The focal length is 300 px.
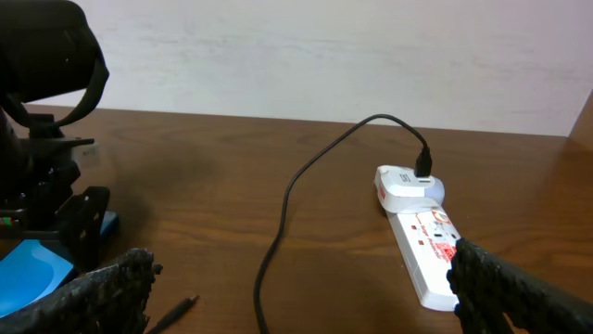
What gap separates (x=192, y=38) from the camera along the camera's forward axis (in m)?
0.549

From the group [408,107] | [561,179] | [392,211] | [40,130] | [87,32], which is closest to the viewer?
[87,32]

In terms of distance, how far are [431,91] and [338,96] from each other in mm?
180

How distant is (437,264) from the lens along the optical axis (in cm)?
27.5

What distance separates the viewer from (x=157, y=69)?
57.8 centimetres

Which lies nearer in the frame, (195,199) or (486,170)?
(195,199)

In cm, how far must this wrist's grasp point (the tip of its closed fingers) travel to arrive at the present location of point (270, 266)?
21.1

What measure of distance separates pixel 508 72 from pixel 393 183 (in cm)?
40.7

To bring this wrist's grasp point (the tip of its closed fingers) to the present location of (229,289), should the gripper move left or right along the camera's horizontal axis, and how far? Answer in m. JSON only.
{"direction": "left", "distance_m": 0.058}

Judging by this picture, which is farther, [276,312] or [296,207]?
[296,207]

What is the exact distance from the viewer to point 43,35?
0.206 metres

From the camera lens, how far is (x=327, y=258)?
0.306 m

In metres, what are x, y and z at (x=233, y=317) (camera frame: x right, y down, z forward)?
(-0.050, 0.126, 0.248)

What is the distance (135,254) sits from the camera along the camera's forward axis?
0.088 metres

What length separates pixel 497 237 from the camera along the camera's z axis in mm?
345

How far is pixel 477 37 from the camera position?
0.534 meters

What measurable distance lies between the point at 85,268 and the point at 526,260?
17.14 inches

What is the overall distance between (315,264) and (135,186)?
25.8 cm

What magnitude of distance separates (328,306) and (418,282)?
8.7cm

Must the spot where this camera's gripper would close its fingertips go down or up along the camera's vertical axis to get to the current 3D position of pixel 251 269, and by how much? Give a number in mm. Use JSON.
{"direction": "down", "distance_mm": 65}

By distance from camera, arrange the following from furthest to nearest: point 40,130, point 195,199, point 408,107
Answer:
point 408,107, point 195,199, point 40,130

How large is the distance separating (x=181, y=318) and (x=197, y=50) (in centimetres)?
47.2

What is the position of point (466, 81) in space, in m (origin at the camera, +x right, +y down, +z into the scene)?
(0.331, -0.162, 0.572)

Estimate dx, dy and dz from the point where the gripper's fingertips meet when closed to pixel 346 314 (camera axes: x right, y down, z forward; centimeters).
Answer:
(4.6, 9.2, 16.0)

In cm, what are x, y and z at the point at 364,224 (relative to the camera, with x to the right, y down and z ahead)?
(8.3, 6.8, 35.2)

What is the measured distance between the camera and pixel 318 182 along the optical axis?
0.421m
